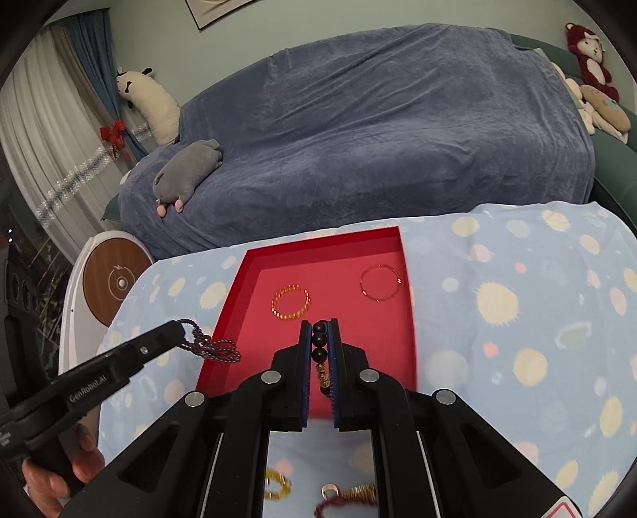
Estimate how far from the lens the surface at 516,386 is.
17.3 cm
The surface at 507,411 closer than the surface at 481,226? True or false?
True
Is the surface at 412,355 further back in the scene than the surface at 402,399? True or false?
True
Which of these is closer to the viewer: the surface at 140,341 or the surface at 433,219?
The surface at 140,341
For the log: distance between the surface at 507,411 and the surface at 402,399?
21.8 cm
